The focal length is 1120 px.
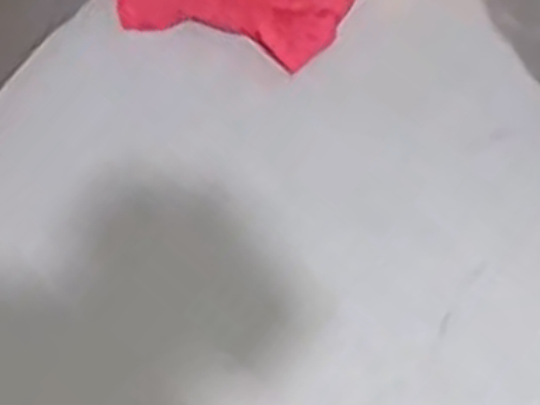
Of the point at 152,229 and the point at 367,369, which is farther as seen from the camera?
the point at 152,229

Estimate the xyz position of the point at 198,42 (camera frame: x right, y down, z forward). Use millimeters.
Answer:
(-51, -114, 798)

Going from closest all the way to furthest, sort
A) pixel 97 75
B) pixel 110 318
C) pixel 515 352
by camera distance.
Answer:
pixel 515 352, pixel 110 318, pixel 97 75

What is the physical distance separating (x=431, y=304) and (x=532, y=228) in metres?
0.080

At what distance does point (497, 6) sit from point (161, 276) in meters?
0.306

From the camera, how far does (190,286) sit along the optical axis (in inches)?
27.64

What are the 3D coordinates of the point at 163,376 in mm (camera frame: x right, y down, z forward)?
(-61, 101, 674)

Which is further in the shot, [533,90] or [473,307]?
[533,90]

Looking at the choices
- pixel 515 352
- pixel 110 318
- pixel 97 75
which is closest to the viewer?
pixel 515 352

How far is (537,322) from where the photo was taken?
641 mm

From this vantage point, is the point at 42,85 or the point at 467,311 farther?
the point at 42,85

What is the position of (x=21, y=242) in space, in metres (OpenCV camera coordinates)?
(-0.156, 0.025, 0.734)

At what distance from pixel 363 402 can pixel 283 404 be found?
0.046 meters

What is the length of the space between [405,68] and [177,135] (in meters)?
0.162

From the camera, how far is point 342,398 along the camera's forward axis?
640 mm

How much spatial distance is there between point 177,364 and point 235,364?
0.113 feet

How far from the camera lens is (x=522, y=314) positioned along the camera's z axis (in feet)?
2.119

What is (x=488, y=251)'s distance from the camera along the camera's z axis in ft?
2.194

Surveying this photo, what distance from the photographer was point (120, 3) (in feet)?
2.726

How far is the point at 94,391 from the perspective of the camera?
26.64 inches

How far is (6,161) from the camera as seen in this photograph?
77.4 centimetres

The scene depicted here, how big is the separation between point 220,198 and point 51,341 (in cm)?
13.4

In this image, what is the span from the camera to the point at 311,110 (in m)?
0.756
